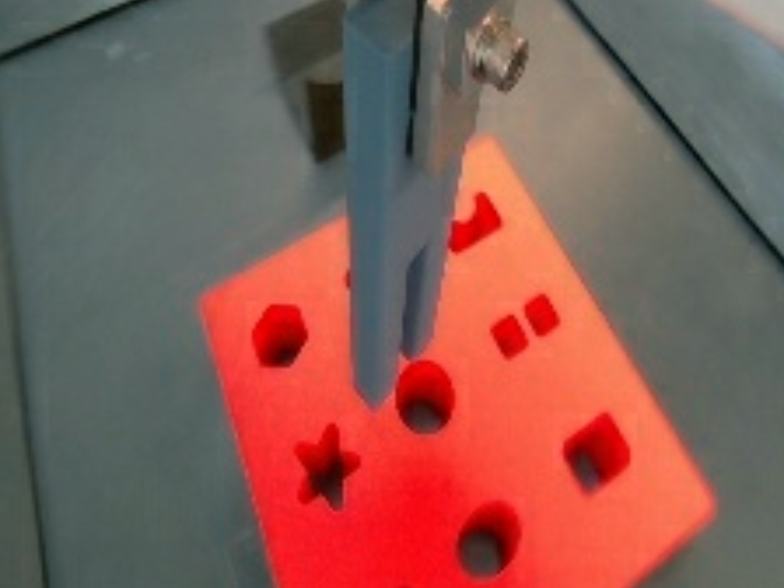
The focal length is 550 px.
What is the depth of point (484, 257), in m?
0.37
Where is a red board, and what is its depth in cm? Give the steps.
Pixel: (516, 481)
Endpoints: (266, 537), (617, 340)
Size in the image = √((617 - 266)² + (537 - 340)²) = 403 px
True size ≈ 22.7 cm
Distance = focal length × true size / size in the image = 550 × 22.7 / 403 = 31.0 cm
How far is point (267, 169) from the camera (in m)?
0.47
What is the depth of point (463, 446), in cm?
31.6
